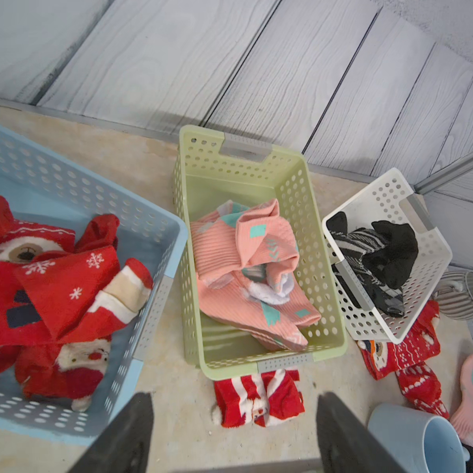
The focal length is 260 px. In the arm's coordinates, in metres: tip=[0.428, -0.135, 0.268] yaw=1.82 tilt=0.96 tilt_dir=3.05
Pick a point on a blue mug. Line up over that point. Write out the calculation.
Blue mug: at (416, 436)
Spot straight below the gripper: (133, 382)
Offset right in the image ≈ 0.368 m
Offset up in the image ≈ -0.064 m
Image right, in the arm's axes = (cos(yaw), sin(yaw)) = (cos(1.82), sin(1.82)) = (-0.247, 0.969)
Image up, in the arm's axes = (-sin(yaw), cos(yaw)) = (-0.969, -0.247)
Move = offset right * image right + offset up * image up = 0.368 * (-0.247, 0.969) + (-0.064) * (-0.969, -0.247) = (-0.029, 0.372) m
Target = tip + move = (0.428, -0.135) + (-0.029, 0.372) = (0.399, 0.237) m
Length of the move = sqrt((-0.029)^2 + 0.372^2) = 0.373 m
Already lined up (within 0.02 m)? 0.373 >= 0.02, so no
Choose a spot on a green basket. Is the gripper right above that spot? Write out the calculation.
Green basket: at (227, 166)
Spot straight below the gripper: (133, 382)
Offset right in the image ≈ 0.095 m
Offset up in the image ≈ 0.285 m
Image right, in the arm's axes = (cos(yaw), sin(yaw)) = (cos(1.82), sin(1.82)) = (-0.247, 0.969)
Image up, in the arm's axes = (-sin(yaw), cos(yaw)) = (-0.969, -0.247)
Move = offset right * image right + offset up * image up = 0.095 * (-0.247, 0.969) + 0.285 * (-0.969, -0.247) = (-0.300, 0.022) m
Target = tip + move = (0.428, -0.135) + (-0.300, 0.022) = (0.128, -0.113) m
Length of the move = sqrt((-0.300)^2 + 0.022^2) = 0.301 m
Lined up (within 0.02 m)? 0.301 >= 0.02, so no
